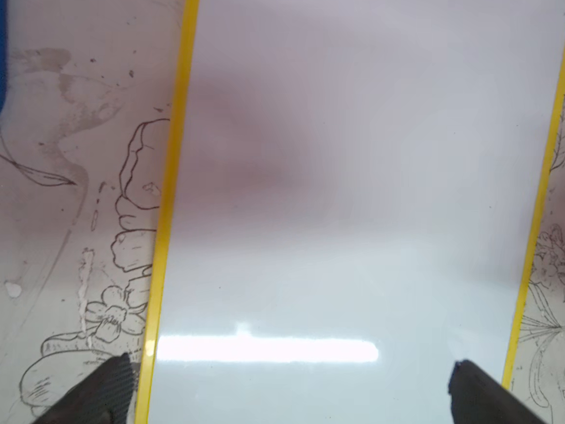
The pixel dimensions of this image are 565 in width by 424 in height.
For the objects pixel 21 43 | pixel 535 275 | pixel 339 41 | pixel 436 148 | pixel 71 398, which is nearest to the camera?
pixel 71 398

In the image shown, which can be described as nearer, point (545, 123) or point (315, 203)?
point (315, 203)

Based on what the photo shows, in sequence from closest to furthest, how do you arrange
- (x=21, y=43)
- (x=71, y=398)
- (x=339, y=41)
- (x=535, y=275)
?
(x=71, y=398), (x=21, y=43), (x=339, y=41), (x=535, y=275)

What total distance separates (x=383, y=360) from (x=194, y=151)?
5.76 inches

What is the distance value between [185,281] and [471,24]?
0.195m

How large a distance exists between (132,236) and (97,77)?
64 mm

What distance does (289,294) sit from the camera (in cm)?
16.8

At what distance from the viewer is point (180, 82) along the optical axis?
0.142 metres

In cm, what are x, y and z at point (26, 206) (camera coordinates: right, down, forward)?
(-10.4, -0.2, 13.7)

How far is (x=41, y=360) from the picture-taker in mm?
147

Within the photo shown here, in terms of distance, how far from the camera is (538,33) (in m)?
0.180

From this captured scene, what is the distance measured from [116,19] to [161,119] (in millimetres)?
41

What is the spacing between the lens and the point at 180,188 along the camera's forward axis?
0.149 m

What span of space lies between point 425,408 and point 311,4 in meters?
0.219

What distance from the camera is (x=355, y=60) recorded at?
0.519 feet

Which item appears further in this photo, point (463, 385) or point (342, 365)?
point (342, 365)

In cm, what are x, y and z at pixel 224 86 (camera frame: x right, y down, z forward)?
(-2.6, -5.4, 14.6)

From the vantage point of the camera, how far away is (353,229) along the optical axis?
0.171m

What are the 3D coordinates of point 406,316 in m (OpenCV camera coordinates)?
(0.070, 0.055, 0.186)

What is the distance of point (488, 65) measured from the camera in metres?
0.175

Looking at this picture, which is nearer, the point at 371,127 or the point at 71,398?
the point at 71,398

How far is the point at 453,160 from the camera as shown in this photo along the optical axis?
0.587 feet

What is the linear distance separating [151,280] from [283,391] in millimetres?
87
